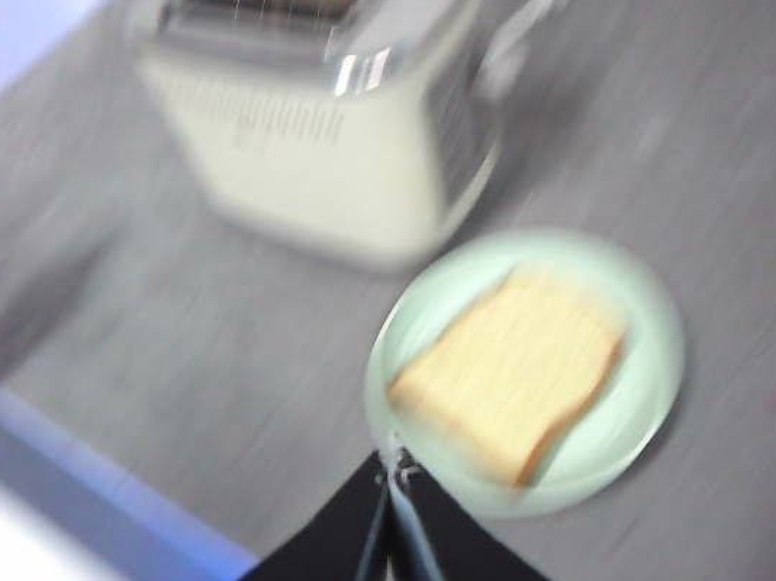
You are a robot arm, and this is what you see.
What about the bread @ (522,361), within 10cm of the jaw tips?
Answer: no
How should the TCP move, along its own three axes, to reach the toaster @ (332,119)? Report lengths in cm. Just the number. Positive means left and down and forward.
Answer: (3.6, -5.4, 31.4)
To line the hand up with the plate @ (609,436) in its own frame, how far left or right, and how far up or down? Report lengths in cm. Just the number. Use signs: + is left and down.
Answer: (-13.9, 13.5)
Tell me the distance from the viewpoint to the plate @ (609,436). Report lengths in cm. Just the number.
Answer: 41.6
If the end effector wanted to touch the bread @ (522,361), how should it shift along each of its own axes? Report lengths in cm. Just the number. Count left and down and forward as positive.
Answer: (-8.9, 9.9, 29.0)
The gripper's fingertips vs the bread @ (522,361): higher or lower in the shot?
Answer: lower
